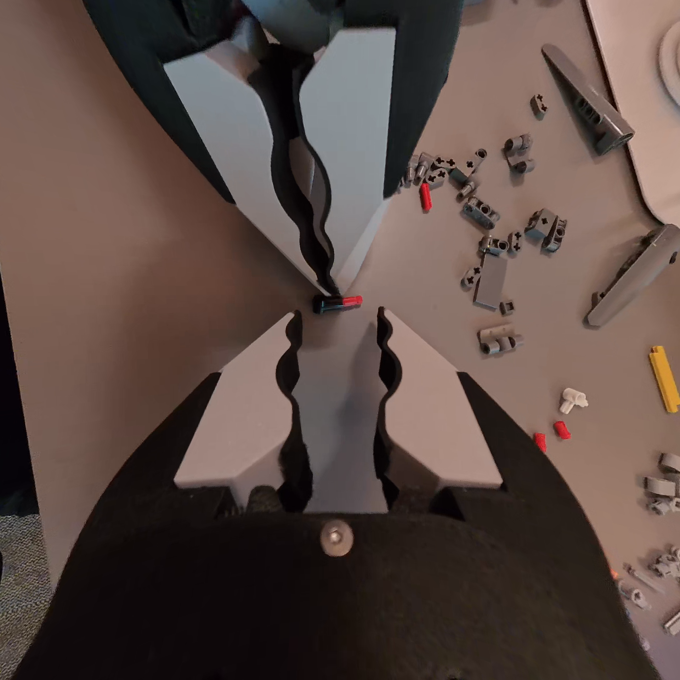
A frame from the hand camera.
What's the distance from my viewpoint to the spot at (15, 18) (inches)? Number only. 5.8
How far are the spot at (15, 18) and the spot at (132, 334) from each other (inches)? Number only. 6.9
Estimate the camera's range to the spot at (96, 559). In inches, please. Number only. 2.0
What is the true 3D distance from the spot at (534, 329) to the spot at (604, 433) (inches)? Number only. 3.1
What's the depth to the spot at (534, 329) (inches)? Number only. 7.1
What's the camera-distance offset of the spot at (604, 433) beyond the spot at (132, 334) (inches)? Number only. 1.5
